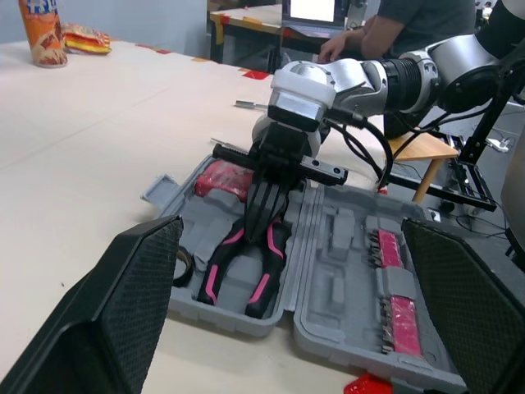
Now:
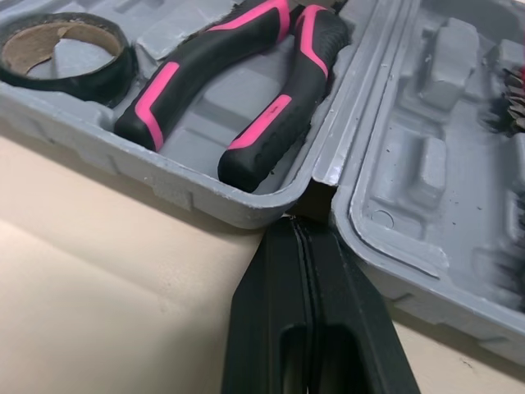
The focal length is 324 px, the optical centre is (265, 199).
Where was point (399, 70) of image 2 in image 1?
[316, 246]
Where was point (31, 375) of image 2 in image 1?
out of view
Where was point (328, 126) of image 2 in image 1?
[287, 283]
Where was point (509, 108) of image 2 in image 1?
[371, 255]
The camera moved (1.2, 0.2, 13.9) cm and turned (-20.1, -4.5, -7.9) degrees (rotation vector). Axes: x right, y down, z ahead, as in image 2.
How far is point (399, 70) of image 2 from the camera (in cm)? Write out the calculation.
Match in image 1: (316, 246)
Lens distortion: small
Without the rotation = (316, 246) rotated by (20.1, 4.5, 7.9) degrees = (344, 140)
Shift in y = 140 - 70 = 70 px
Pixels from centre = 140 - 199 = -59 px
Depth = (focal length * move down - pixels from centre * move ahead) / shift = (324 * 0.2 - (-59) * 13.9) / 70 = (64.8 - (-820.1)) / 70 = 884.9 / 70 = 12.6 cm
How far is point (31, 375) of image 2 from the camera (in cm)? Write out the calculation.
Match in image 1: out of view, so can't triangulate
Depth by eye: about 7.3 cm
